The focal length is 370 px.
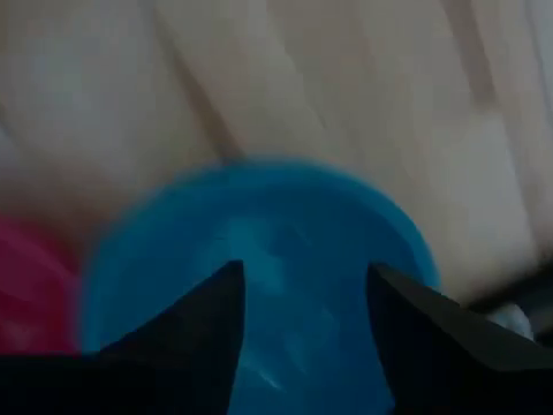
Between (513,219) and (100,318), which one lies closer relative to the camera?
(100,318)

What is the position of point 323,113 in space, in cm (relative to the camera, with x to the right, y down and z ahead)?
(2.5, -5.1, 20.2)

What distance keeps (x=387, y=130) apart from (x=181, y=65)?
11.6 centimetres

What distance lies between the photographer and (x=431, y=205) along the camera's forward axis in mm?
232

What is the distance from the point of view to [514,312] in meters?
0.25

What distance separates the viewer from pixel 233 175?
0.469 feet

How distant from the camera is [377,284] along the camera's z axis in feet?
0.31

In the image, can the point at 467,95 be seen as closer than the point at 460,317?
No

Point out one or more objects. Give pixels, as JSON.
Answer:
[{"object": "blue bowl", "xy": [266, 243]}]

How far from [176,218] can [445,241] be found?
0.580 ft

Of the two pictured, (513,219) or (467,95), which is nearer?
(467,95)

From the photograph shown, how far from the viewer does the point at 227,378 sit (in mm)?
81

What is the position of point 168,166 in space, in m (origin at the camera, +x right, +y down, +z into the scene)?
(-0.058, -0.022, 0.199)

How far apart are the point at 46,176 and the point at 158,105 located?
70 millimetres

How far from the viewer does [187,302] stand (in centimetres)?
7.5

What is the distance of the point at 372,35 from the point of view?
0.629ft

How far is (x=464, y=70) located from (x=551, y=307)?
0.17m

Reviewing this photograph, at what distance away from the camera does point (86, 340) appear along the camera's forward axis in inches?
5.83
